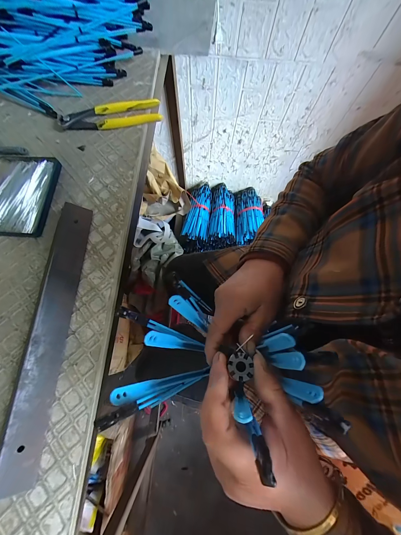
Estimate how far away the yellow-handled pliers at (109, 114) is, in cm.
35.3
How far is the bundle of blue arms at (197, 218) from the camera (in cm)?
100.5
